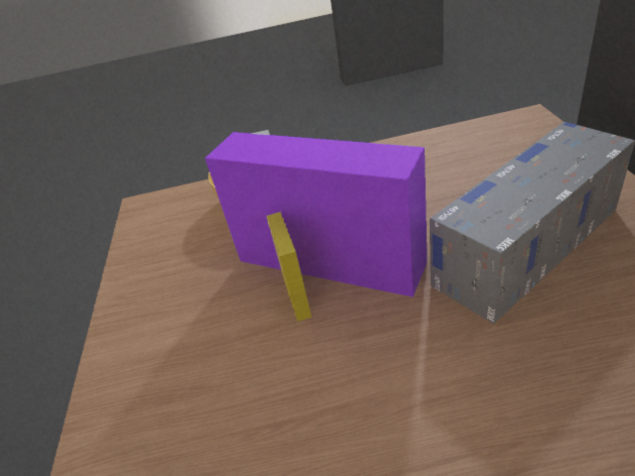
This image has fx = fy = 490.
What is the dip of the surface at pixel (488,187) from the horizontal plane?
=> 0°
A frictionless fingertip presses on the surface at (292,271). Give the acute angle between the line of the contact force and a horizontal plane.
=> 0°
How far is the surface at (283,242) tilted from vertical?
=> 90°
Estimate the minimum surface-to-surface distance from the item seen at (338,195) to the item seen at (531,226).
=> 14 millimeters
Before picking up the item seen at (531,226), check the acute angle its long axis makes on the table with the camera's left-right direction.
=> 40°
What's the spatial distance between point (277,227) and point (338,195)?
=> 76 millimeters
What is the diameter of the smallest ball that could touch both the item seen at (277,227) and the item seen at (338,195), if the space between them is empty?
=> 4 millimeters
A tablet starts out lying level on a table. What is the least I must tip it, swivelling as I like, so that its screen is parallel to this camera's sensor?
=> 51°
